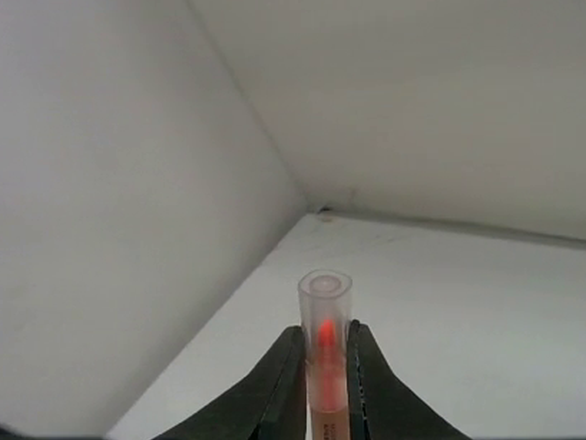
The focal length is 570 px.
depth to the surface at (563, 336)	54 cm
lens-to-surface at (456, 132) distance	67 cm
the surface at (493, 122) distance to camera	63 cm
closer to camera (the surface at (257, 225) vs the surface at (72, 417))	the surface at (72, 417)
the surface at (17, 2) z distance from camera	71 cm
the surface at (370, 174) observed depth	84 cm
